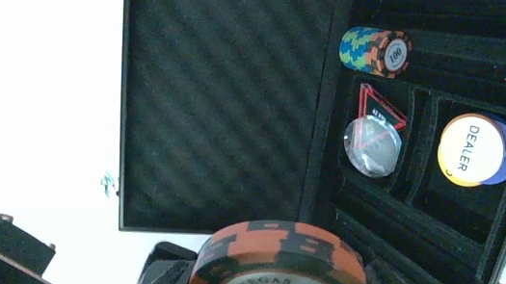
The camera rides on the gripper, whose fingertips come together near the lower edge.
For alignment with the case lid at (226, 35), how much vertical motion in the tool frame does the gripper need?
0.7 cm up
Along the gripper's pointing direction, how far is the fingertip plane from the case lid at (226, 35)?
32.4 cm
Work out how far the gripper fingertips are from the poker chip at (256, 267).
2.1 cm
